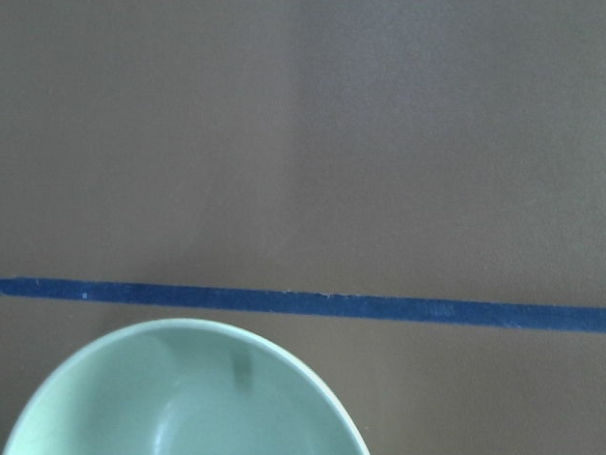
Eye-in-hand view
Please tell me whether the point at (x=239, y=148) or the point at (x=54, y=437) is farther from the camera. The point at (x=239, y=148).
Please tell me whether the point at (x=271, y=27) or the point at (x=111, y=436) is farther from the camera. The point at (x=271, y=27).
What is the distance between the camera and the point at (x=389, y=161)? 19.9 cm.
